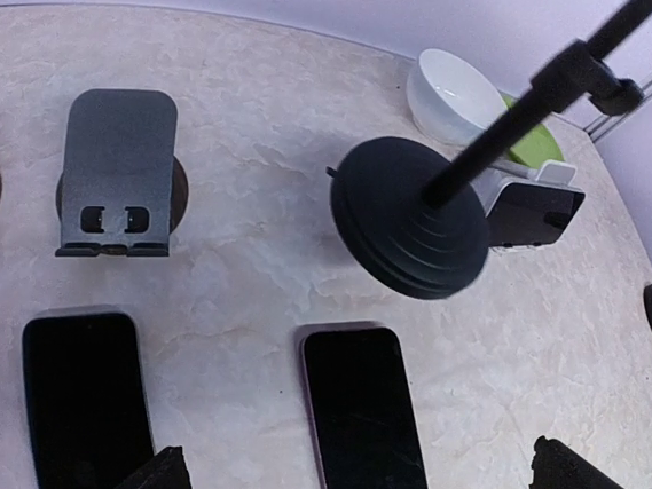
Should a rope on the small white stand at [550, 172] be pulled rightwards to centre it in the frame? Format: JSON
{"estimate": "no"}
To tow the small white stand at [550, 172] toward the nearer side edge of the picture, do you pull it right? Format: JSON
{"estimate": "yes"}
